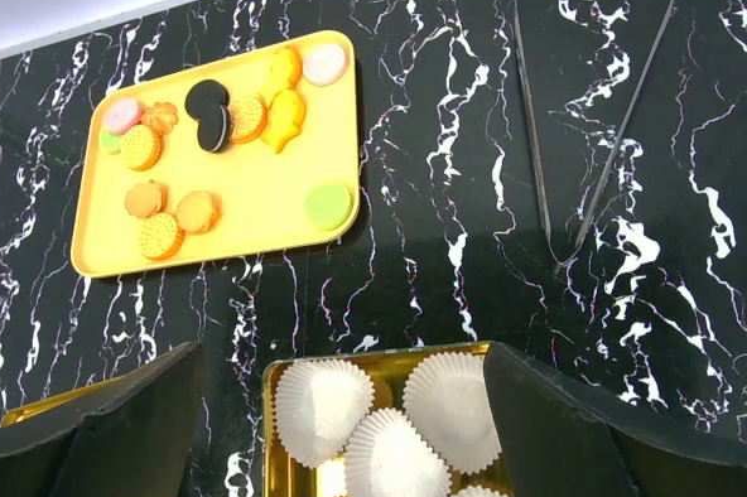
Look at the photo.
Q: What's the distance between the gripper's fingertips and the orange cookie at pixel 159,235 in millimetres?
A: 373 mm
Q: How much approach distance remains between the fingertips and the black cookie at pixel 207,93 in millimetres?
A: 392 mm
Q: is the black cookie at pixel 207,93 on the gripper's right side
Return a boolean.
A: false
Q: Which way to the tray at pixel 260,184 from the tool tip, left or right?
A: left
Q: What is the projected distance from the fingertips to the tray at pixel 260,184 along the approach direction in millimetres?
A: 293 mm
